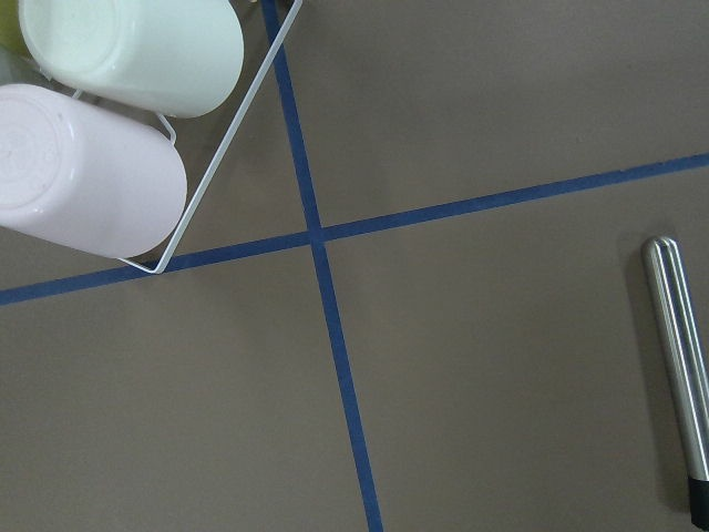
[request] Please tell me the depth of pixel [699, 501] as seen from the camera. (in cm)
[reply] 36.6 centimetres
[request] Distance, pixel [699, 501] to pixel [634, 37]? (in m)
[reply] 0.345 metres
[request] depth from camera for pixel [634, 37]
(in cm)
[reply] 38.9 centimetres
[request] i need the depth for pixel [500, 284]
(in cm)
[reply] 37.5 centimetres
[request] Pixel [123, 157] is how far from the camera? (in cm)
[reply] 22.4 centimetres
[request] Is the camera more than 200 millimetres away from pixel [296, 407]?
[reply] Yes
